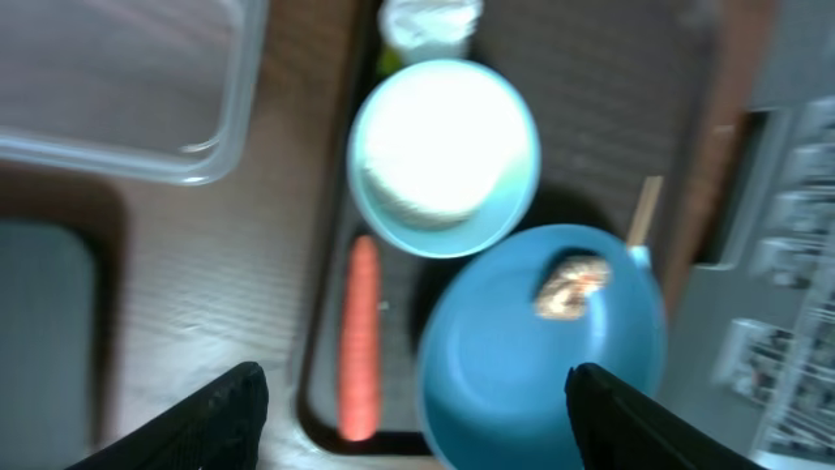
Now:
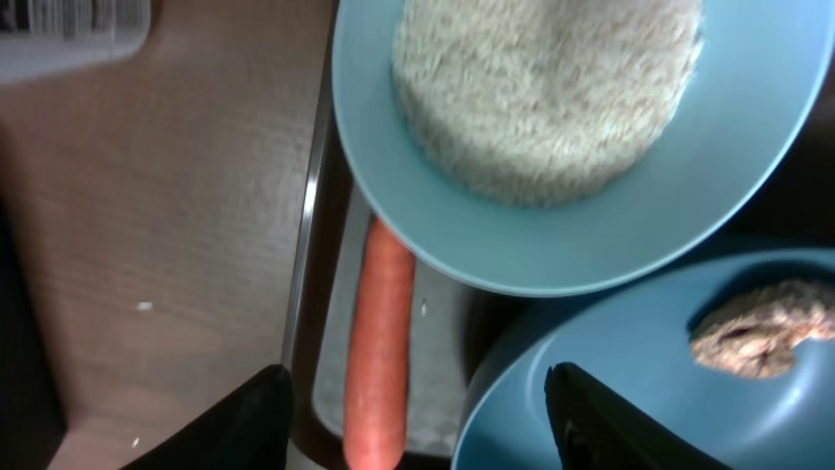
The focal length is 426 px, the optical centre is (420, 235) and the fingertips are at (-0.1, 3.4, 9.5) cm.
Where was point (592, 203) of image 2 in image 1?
[465, 224]
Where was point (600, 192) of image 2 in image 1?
[467, 219]
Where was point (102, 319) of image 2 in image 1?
[155, 344]
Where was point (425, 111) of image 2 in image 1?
[375, 186]
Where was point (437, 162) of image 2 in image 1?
[385, 208]
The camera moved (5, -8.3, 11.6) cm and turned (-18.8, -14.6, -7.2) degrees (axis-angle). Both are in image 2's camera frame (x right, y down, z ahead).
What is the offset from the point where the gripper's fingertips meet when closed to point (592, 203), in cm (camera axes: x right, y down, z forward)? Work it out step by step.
In image 1: (465, 224)
Lens distortion: small
Without the rotation = (465, 224) rotated by (18.8, 14.6, 7.2) degrees = (599, 86)
Shift in y = 86 − 203 = -117 px
Pixels from centre = 86 − 235 = -149 px
Depth = (focal length × move down − pixels from centre × move ahead) ÷ shift = (426 × (-8.3) − (-149) × 11.6) ÷ (-117) = (-3535.8 − (-1728.4)) ÷ (-117) = -1807.4 ÷ (-117) = 15.4 cm
Right of the camera = (x − centre x) × depth ÷ focal length = (592 − 420) × 15.4 ÷ 426 = 6.2 cm
Down from the camera = (y − centre y) × depth ÷ focal length = (203 − 235) × 15.4 ÷ 426 = -1.2 cm
From the fingertips = (right, down, depth) − fingertips = (6.2, -1.2, 15.4) − (-0.1, 3.4, 9.5) = (6.3, -4.6, 5.9) cm
Is that point where the fingertips would close? no
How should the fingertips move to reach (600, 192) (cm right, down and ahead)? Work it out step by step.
In image 1: (467, 219)
Lens distortion: small
Without the rotation = (467, 219) rotated by (18.8, 14.6, 7.2) degrees = (603, 80)
Shift in y = 80 − 192 = -112 px
Pixels from centre = 80 − 235 = -155 px
Depth = (focal length × move down − pixels from centre × move ahead) ÷ shift = (426 × (-8.3) − (-155) × 11.6) ÷ (-112) = (-3535.8 − (-1798)) ÷ (-112) = -1737.8 ÷ (-112) = 15.5 cm
Right of the camera = (x − centre x) × depth ÷ focal length = (600 − 420) × 15.5 ÷ 426 = 6.5 cm
Down from the camera = (y − centre y) × depth ÷ focal length = (192 − 235) × 15.5 ÷ 426 = -1.6 cm
From the fingertips = (right, down, depth) − fingertips = (6.5, -1.6, 15.5) − (-0.1, 3.4, 9.5) = (6.6, -5.0, 6.0) cm
Is that point where the fingertips would close? no
